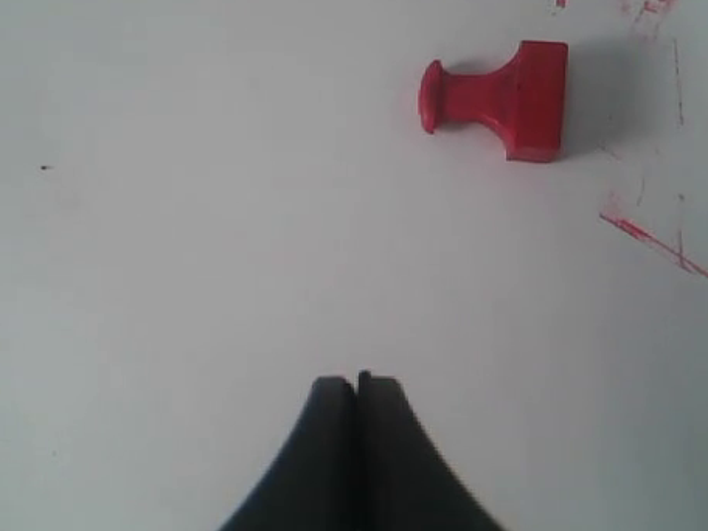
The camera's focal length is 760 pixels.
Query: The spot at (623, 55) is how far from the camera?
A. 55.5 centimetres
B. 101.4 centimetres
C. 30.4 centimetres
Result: C
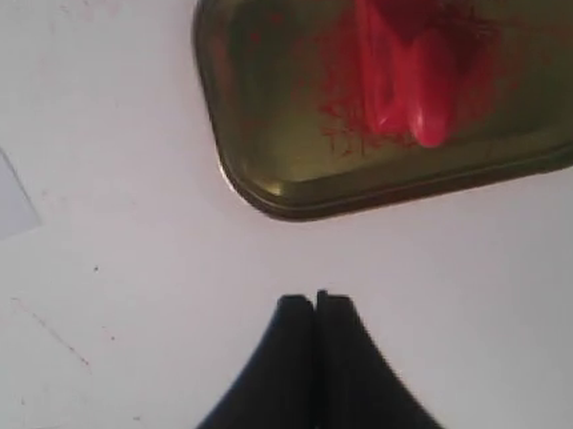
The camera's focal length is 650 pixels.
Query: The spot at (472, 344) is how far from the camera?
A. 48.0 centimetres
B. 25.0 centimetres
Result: B
